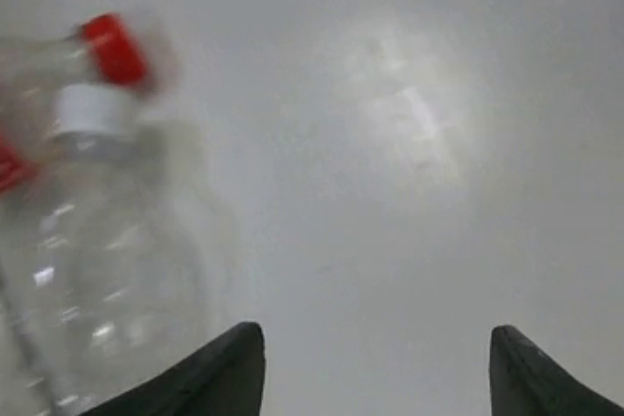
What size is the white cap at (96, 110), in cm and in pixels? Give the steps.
Actual span ≈ 3.0 cm
Endpoints: (57, 107), (137, 114)
Span in pixels = √((137 - 57)² + (114 - 107)²) = 80 px
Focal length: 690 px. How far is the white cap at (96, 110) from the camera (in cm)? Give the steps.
Depth = focal length × actual span / span in pixels = 690 × 3.0 / 80 = 25.9 cm
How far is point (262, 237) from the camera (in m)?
0.303
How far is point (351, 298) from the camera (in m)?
0.298
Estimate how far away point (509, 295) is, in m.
0.292
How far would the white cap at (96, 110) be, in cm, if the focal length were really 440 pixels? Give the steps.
Depth = focal length × actual span / span in pixels = 440 × 3.0 / 80 = 16.5 cm
